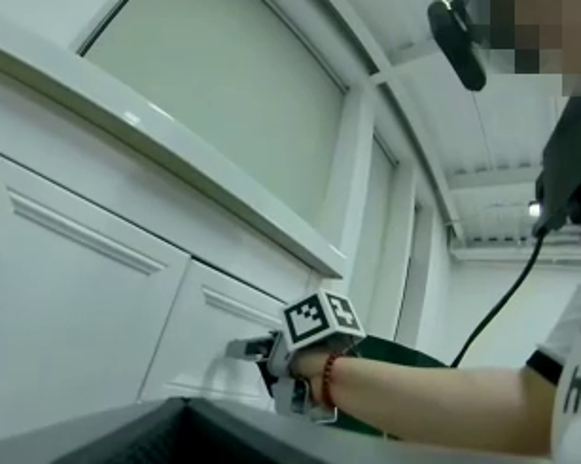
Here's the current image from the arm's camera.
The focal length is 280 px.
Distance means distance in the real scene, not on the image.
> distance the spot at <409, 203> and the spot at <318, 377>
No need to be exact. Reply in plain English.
Roughly 2.6 m.
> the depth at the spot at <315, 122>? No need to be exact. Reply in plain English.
Somewhere near 1.9 m.
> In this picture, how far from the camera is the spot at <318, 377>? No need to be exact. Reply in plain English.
Close to 0.3 m.
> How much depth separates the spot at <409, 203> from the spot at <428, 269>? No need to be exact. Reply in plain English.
Looks like 0.4 m.
